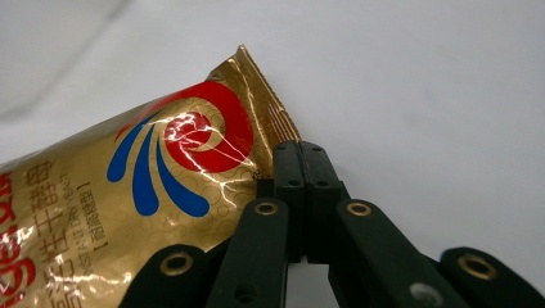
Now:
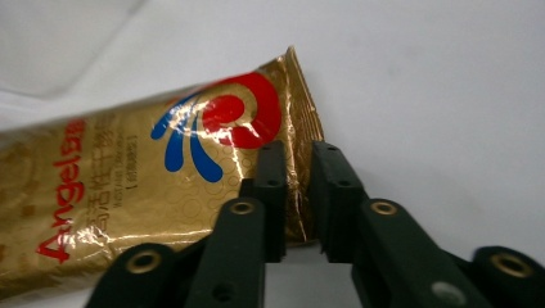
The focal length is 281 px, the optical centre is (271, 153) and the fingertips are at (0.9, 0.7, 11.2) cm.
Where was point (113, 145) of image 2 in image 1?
[60, 201]
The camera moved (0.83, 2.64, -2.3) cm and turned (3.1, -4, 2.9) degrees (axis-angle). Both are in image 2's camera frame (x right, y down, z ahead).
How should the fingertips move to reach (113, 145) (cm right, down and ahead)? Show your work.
Match in image 1: (60, 201)
Lens distortion: small
Corrected for the turn = (60, 201) rotated by (-3.1, 4, -2.9) degrees = (90, 224)
Shift in y = 224 − 145 = 79 px
Pixels from centre = 224 − 153 = 71 px
Depth = (focal length × move down − pixels from centre × move ahead) ÷ shift = (281 × 2.64 − 71 × (-2.3)) ÷ 79 = (741.84 − (-163.3)) ÷ 79 = 905.14 ÷ 79 = 11.5 cm
Right of the camera = (x − centre x) × depth ÷ focal length = (113 − 271) × 11.5 ÷ 281 = -6.5 cm
Down from the camera = (y − centre y) × depth ÷ focal length = (145 − 153) × 11.5 ÷ 281 = -0.3 cm
From the fingertips = (right, down, depth) − fingertips = (-6.5, -0.3, 11.5) − (0.9, 0.7, 11.2) = (-7.4, -1.0, 0.3) cm
Between the fingers? no
